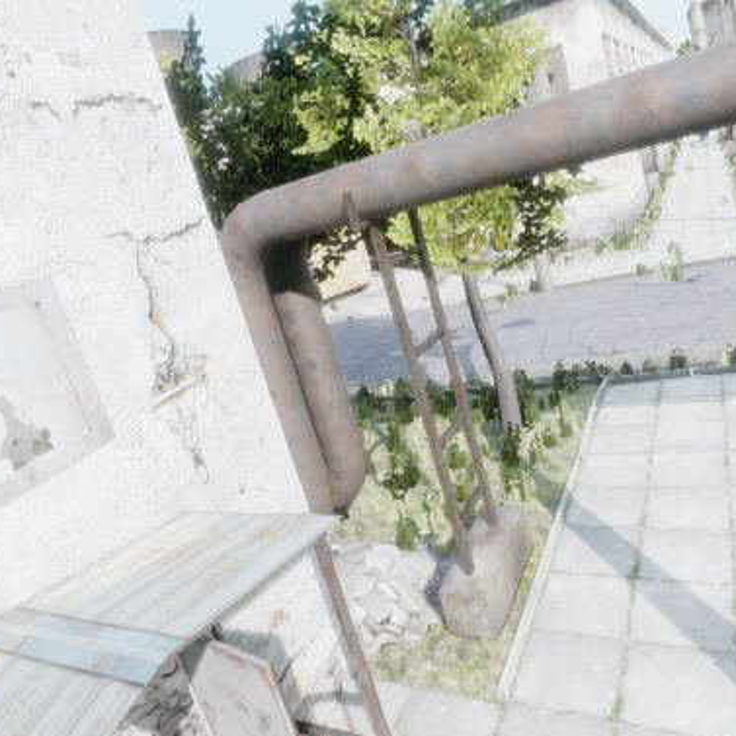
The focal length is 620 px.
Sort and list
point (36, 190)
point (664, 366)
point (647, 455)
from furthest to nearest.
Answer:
point (664, 366), point (647, 455), point (36, 190)

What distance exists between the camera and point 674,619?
677 centimetres

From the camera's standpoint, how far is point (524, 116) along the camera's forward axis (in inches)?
200

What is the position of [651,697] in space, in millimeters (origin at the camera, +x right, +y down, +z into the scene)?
(2608, 3034, 5999)

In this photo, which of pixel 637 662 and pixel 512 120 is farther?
pixel 637 662

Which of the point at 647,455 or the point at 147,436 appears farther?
the point at 647,455

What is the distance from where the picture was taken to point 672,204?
3033cm

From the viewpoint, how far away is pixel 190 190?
576 cm

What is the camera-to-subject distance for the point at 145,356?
5143 millimetres

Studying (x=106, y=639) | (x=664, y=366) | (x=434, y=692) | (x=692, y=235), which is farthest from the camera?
(x=692, y=235)

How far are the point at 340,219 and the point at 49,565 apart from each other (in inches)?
154

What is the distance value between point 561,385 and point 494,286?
1177 cm

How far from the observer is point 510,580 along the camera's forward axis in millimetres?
7701

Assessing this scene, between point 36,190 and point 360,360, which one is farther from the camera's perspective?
point 360,360

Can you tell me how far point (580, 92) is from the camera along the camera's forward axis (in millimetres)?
4899

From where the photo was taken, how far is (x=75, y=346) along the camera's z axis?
4.63m

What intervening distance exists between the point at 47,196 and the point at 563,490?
800 cm

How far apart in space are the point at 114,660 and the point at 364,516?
750 centimetres

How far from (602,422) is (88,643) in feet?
32.1

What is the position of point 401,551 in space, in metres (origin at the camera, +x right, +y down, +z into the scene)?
(0.45, 2.52, 8.80)

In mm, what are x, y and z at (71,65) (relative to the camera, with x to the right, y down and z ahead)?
(-2347, -2399, 4766)

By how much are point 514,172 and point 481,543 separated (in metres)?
4.64

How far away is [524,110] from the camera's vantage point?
513 centimetres
